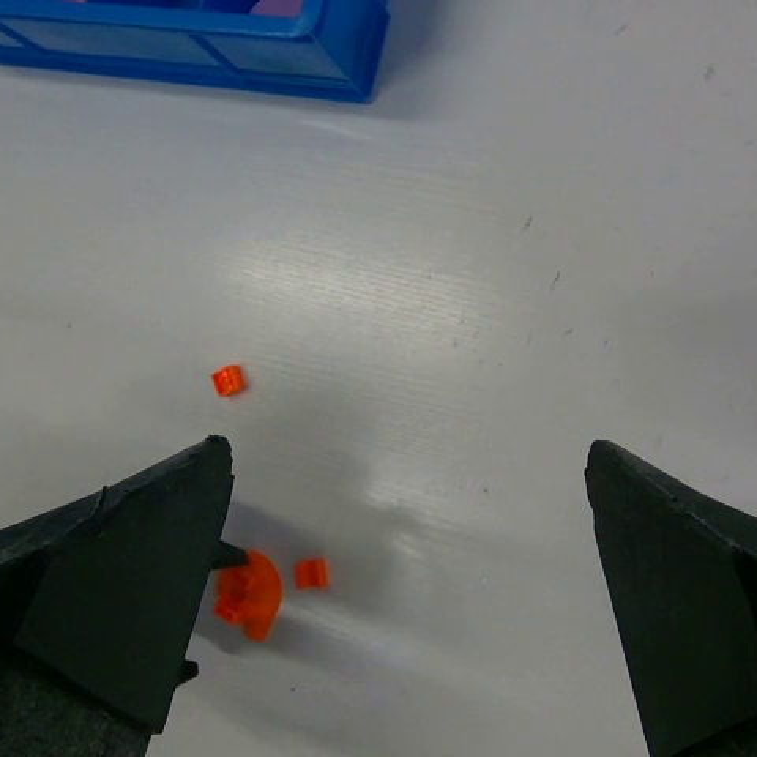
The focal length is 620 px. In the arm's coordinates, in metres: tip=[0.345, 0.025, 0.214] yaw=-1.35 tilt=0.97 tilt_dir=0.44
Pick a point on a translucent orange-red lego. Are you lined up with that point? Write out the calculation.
Translucent orange-red lego: at (249, 590)
Where the gripper would land if lowered straight down: (534, 429)
Error right in the image ≈ -0.176 m
Error up in the image ≈ -0.102 m
Image right, in the arm's axes = (cos(yaw), sin(yaw)) = (cos(-1.35), sin(-1.35)) = (0.219, -0.976)
Image up, in the arm's axes = (-sin(yaw), cos(yaw)) = (0.976, 0.219)
Move = error right × image right + error up × image up = -0.176 × (0.219, -0.976) + (-0.102) × (0.976, 0.219) = (-0.138, 0.149) m
Target = tip + move = (0.345, 0.025) + (-0.138, 0.149) = (0.207, 0.174) m
Length of the move = √((-0.138)² + 0.149²) = 0.203 m
Lined up (within 0.02 m)? 0.203 ≥ 0.02, so no
